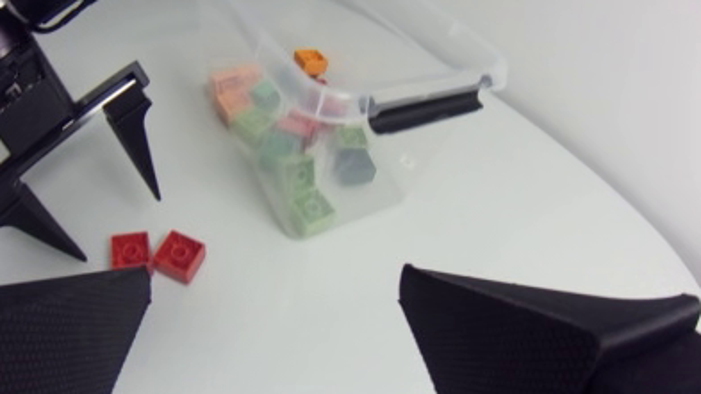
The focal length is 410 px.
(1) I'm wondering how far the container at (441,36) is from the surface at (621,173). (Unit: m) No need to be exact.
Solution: 0.43 m
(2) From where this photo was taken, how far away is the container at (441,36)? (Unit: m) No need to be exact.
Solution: 0.33 m
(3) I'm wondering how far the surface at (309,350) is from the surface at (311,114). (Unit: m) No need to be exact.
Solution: 0.18 m
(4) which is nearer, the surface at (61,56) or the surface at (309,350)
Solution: The surface at (309,350)
